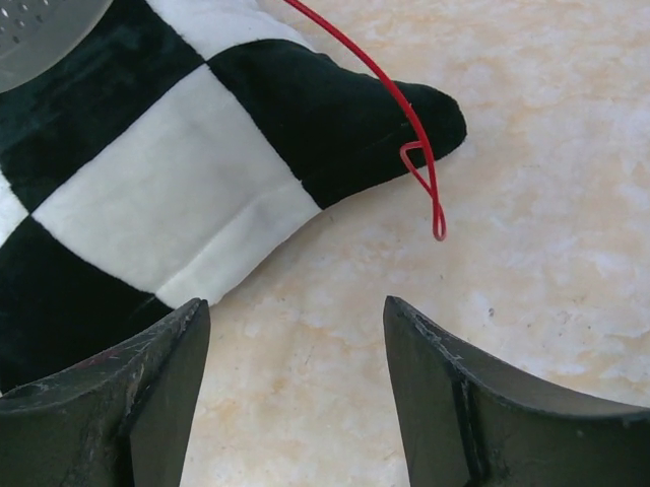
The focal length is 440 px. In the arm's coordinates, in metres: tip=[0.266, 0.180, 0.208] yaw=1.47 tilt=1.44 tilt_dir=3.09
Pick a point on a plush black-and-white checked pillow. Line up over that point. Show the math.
Plush black-and-white checked pillow: pixel (163, 156)
Going straight down, the gripper lands at: (400, 416)
Offset right in the picture ≈ -0.114 m
Offset up in the picture ≈ 0.145 m
Picture right, in the arm's axes = (cos(yaw), sin(yaw)) = (cos(1.47), sin(1.47)) = (0.101, 0.995)
Picture up, in the arm's axes = (-sin(yaw), cos(yaw)) = (-0.995, 0.101)
Move = offset right · picture right + offset up · picture up = -0.114 · (0.101, 0.995) + 0.145 · (-0.995, 0.101) = (-0.156, -0.099) m
Goal = tip + move = (0.266, 0.180) + (-0.156, -0.099) = (0.110, 0.081) m
Length of the move = √((-0.156)² + (-0.099)²) = 0.185 m
Lined up before the move (within 0.02 m)? 0.185 ≥ 0.02, so no
